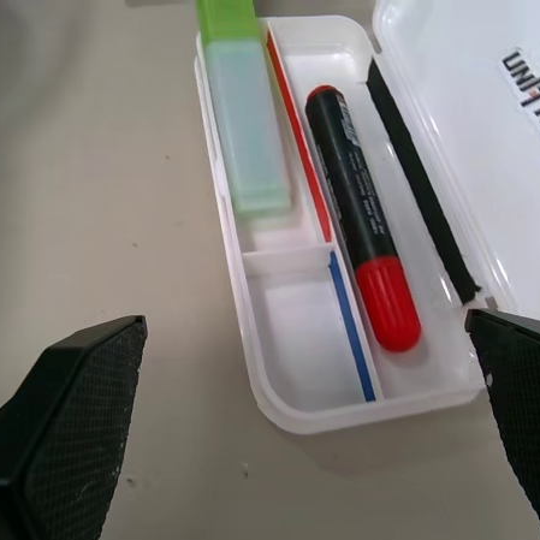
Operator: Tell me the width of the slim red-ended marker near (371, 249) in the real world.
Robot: 0.018 m
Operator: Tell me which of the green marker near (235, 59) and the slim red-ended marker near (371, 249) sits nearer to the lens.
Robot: The slim red-ended marker
